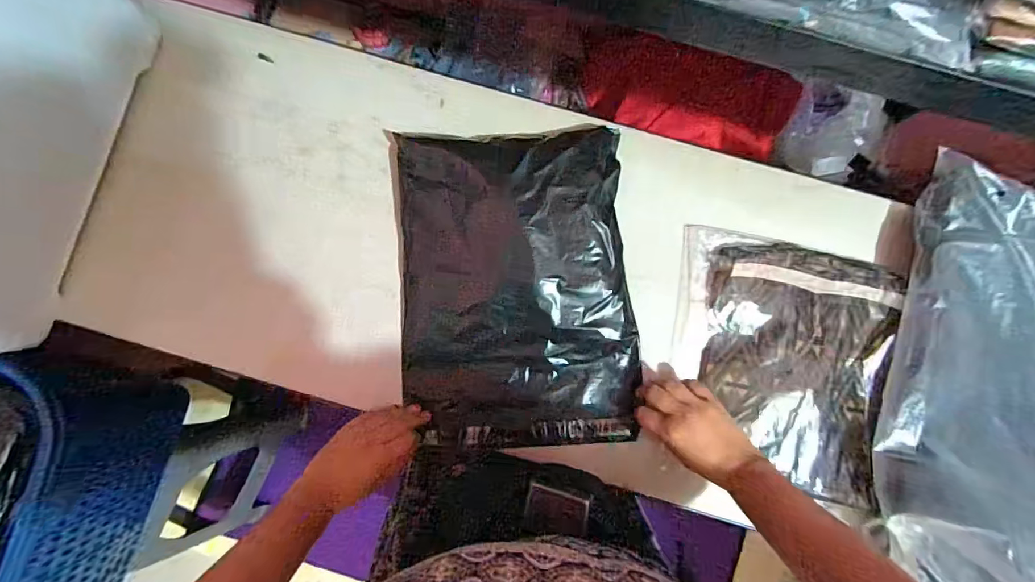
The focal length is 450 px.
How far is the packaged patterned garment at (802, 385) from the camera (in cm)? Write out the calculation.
Edge pixels: (847, 257), (814, 497)
Real size ≈ 29.9 cm
Size in the image = √((847 - 814)² + (497 - 257)²) = 242 px
Depth = focal length · real size / size in the image = 450 · 29.9 / 242 = 55.6 cm
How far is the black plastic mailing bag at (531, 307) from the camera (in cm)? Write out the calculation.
Edge pixels: (515, 135), (515, 449)
Real size ≈ 38.9 cm
Size in the image = 449 - 135 = 314 px
Depth = focal length · real size / size in the image = 450 · 38.9 / 314 = 55.7 cm
